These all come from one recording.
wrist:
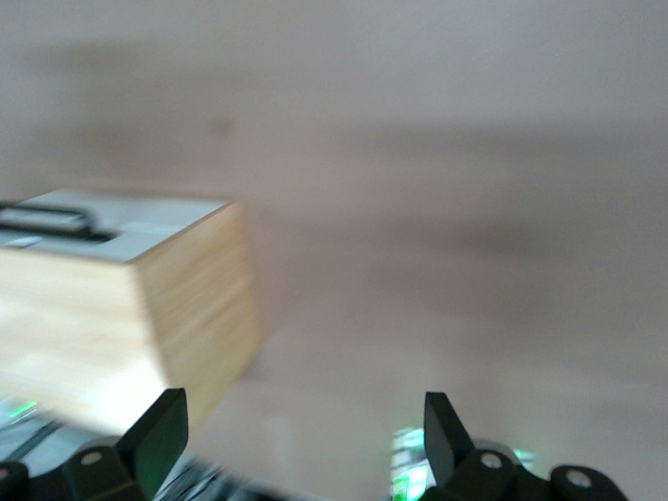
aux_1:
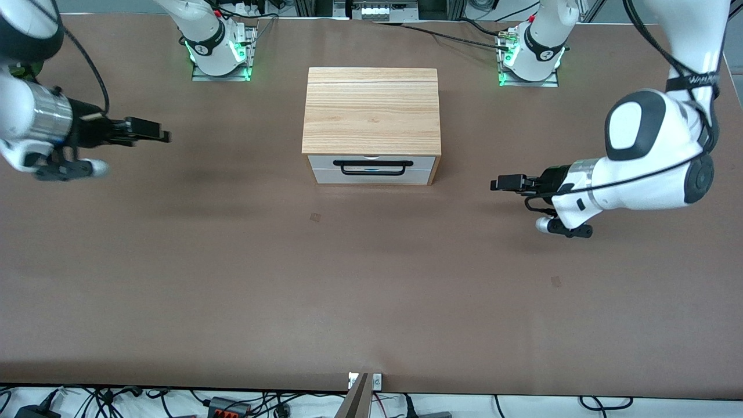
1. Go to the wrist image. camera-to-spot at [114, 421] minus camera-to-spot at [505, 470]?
Subtracting the depth of the spot at [505, 470] from that of the spot at [114, 421] gives 41.2 cm.
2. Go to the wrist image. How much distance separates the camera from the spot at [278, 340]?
The image puts the spot at [278, 340] at a depth of 65.0 cm.
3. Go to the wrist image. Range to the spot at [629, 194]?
The spot at [629, 194] sits 41.1 cm from the camera.
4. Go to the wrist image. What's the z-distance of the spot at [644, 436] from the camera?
The range from the camera to the spot at [644, 436] is 52.3 cm.
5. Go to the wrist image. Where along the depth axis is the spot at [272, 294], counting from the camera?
The distance from the camera to the spot at [272, 294] is 61.2 cm.
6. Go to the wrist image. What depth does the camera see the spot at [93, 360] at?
Along the camera's viewing axis, the spot at [93, 360] is 47.3 cm out.
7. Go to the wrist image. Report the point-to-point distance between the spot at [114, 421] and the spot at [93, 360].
In the real scene, the spot at [114, 421] and the spot at [93, 360] are separated by 9.7 cm, point to point.
